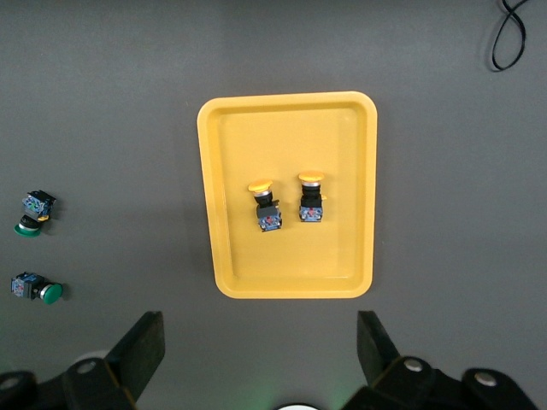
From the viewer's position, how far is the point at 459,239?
54.3 cm

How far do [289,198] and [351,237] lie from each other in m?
0.12

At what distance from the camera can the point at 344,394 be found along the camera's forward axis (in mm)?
652

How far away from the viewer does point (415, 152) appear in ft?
1.67

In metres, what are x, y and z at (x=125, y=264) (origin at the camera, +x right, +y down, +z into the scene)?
(-0.280, 0.108, 0.611)

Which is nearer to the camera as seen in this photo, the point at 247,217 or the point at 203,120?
the point at 203,120

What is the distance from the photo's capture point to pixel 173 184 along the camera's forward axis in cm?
55.8

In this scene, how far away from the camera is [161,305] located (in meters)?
0.63

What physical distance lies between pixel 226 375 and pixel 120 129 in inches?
20.02

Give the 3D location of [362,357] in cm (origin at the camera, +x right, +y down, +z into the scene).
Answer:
(3.7, 6.5, 14.0)

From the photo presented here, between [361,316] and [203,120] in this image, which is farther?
[203,120]

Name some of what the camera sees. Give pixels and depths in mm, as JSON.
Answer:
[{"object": "yellow tray", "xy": [287, 281], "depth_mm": 587}]

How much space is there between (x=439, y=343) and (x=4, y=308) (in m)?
0.85

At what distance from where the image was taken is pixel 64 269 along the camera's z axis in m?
0.63

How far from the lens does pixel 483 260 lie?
1.802 feet

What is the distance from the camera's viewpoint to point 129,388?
0.12 meters

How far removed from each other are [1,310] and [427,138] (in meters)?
0.87

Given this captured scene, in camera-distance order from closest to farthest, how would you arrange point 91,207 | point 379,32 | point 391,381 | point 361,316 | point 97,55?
1. point 391,381
2. point 361,316
3. point 379,32
4. point 97,55
5. point 91,207
